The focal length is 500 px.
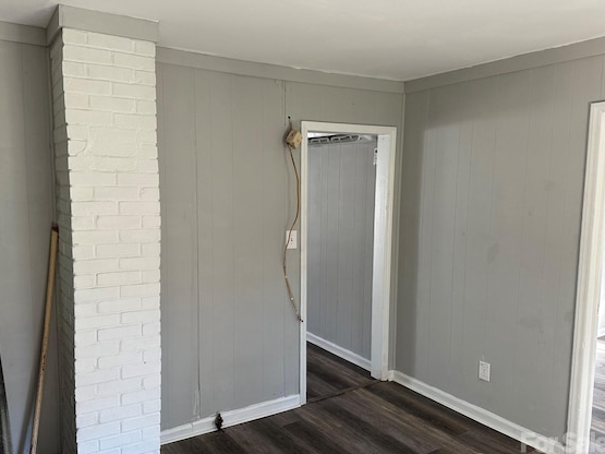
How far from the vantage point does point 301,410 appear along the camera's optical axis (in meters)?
3.34

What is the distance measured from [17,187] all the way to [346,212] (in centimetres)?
253

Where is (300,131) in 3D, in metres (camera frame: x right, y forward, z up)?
(-0.02, 3.22, 0.61)

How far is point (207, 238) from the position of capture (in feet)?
9.59

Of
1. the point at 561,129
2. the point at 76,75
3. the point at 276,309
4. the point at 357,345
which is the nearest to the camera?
the point at 76,75

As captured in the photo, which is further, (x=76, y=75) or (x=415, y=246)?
(x=415, y=246)

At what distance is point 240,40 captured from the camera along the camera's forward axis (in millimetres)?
2575

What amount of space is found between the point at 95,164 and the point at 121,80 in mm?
395

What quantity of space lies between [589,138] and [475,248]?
0.90 m

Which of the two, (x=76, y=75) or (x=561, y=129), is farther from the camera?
(x=561, y=129)

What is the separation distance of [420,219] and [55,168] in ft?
7.69

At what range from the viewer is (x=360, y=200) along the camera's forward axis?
405 centimetres

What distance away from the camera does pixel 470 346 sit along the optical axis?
10.7 ft

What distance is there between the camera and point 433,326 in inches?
138

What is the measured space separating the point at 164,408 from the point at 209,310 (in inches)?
24.2

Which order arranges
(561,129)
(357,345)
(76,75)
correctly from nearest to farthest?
(76,75), (561,129), (357,345)

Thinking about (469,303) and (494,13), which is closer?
(494,13)

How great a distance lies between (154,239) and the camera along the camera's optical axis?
2354 mm

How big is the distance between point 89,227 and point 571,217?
243 centimetres

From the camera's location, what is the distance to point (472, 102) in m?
3.18

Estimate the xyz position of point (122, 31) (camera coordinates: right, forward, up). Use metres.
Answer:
(-0.80, 2.20, 0.87)

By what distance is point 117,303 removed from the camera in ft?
7.49

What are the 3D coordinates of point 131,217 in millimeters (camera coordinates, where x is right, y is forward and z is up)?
(-788, 2279, 42)
